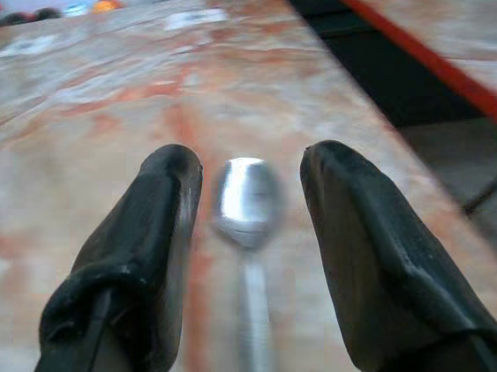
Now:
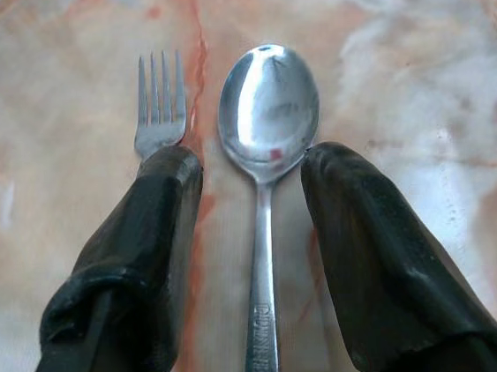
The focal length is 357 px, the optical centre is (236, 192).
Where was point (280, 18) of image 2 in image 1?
[251, 141]
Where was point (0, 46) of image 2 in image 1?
[30, 157]
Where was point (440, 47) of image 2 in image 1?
hidden
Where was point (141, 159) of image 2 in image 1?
hidden
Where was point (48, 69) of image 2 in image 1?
[72, 173]
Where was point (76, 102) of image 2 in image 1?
[97, 197]
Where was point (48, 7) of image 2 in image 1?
[71, 130]
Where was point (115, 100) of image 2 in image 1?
hidden
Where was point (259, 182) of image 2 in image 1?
[243, 246]
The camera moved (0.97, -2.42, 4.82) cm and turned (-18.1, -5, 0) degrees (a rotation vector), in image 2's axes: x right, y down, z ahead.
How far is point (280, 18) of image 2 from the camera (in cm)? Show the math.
Match in image 1: (251, 141)
Lens distortion: small
Without the rotation = (251, 141) rotated by (18.1, 5, 0) degrees = (286, 15)
Parallax in x = 286 - 280 = 6 px, too small to triangulate
Estimated depth ≈ 17.7 cm
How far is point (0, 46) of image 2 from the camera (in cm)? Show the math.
Match in image 1: (30, 157)
Lens distortion: small
Without the rotation = (30, 157) rotated by (18.1, 5, 0) degrees = (55, 40)
Parallax in x = 55 - 0 = 55 px
Pixels from centre = 55 - 236 = -181 px
Depth = (focal length * move right - pixels from centre * move ahead) / parallax = (357 * 0.97 - (-181) * 4.82) / 55 = (346.29 - (-872.42)) / 55 = 1218.71 / 55 = 22.2 cm
